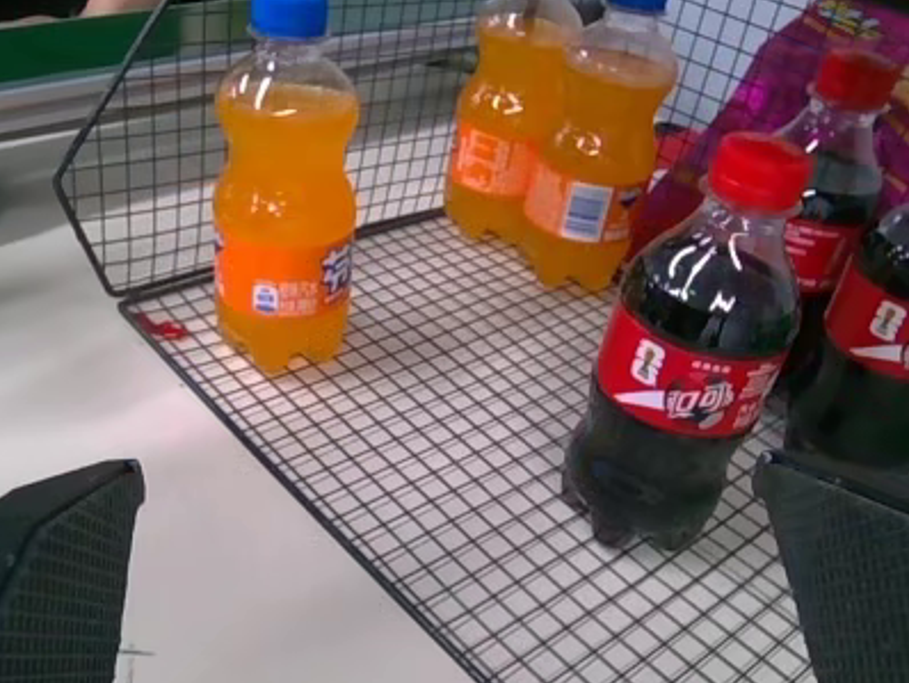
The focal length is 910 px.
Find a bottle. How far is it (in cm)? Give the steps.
Pixel: (279, 186)
Edge pixels: (220, 178), (348, 178)
Span in pixels = 348 − 220 = 128 px
Physical span ≈ 5.3 cm
Distance = focal length × physical span ÷ span in pixels = 910 × 5.3 ÷ 128 = 37.7 cm
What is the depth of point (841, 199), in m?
0.365
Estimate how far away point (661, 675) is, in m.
0.309
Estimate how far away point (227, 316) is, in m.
0.403
